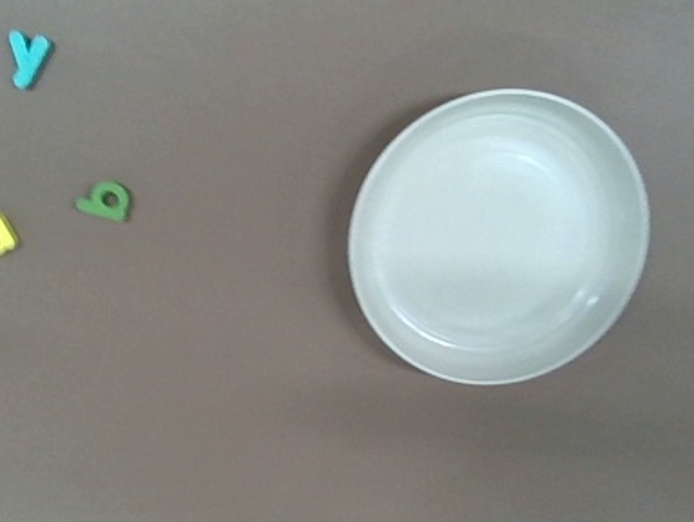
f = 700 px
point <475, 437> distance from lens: 20.8 in
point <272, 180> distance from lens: 18.7 in
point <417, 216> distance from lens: 18.9 in
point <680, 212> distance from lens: 19.7 in
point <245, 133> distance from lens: 18.3 in
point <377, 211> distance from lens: 18.5 in
